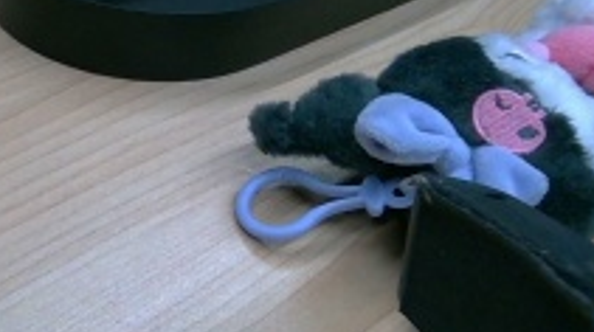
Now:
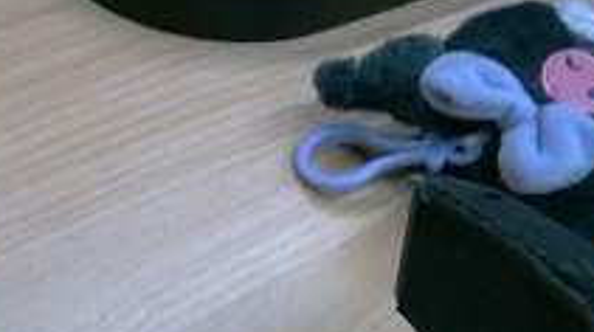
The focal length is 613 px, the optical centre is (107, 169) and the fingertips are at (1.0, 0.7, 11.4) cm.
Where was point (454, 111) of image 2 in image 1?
[390, 157]
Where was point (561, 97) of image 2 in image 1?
[493, 138]
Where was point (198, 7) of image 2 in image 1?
[129, 48]
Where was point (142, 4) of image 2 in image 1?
[71, 47]
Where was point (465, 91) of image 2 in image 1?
[400, 138]
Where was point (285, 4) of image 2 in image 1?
[218, 40]
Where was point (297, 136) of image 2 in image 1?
[236, 181]
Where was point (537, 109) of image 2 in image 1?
[470, 153]
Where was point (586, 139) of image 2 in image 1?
[520, 181]
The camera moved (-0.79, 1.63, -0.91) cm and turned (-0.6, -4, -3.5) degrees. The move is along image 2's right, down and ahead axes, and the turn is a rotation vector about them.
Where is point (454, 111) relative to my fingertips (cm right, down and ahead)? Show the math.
In image 1: (390, 157)
Lens distortion: small
Without the rotation = (390, 157) rotated by (0.6, 4, 3.5) degrees = (444, 169)
Parallax in y = 169 − 111 = 58 px
Pixels from centre = 169 − 169 = 0 px
Depth = (focal length × move down − pixels from centre × move ahead) / parallax = (613 × 1.63 − 0 × (-0.91)) / 58 = (999.19 − 0) / 58 = 999.19 / 58 = 17.2 cm
Right of the camera = (x − centre x) × depth / focal length = (454 − 107) × 17.2 / 613 = 9.7 cm
Down from the camera = (y − centre y) × depth / focal length = (111 − 169) × 17.2 / 613 = -1.6 cm
From the fingertips = (right, down, depth) − fingertips = (9.7, -1.6, 17.2) − (1.0, 0.7, 11.4) = (8.7, -2.3, 5.8) cm
Is that point where the fingertips would close? no
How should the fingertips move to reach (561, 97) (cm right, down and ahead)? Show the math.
In image 1: (493, 138)
Lens distortion: small
Without the rotation = (493, 138) rotated by (0.6, 4, 3.5) degrees = (557, 156)
Parallax in y = 156 − 97 = 59 px
Pixels from centre = 156 − 169 = -13 px
Depth = (focal length × move down − pixels from centre × move ahead) / parallax = (613 × 1.63 − (-13) × (-0.91)) / 59 = (999.19 − 11.83) / 59 = 987.36 / 59 = 16.7 cm
Right of the camera = (x − centre x) × depth / focal length = (561 − 107) × 16.7 / 613 = 12.4 cm
Down from the camera = (y − centre y) × depth / focal length = (97 − 169) × 16.7 / 613 = -2.0 cm
From the fingertips = (right, down, depth) − fingertips = (12.4, -2.0, 16.7) − (1.0, 0.7, 11.4) = (11.4, -2.7, 5.3) cm
Is that point where the fingertips would close? no
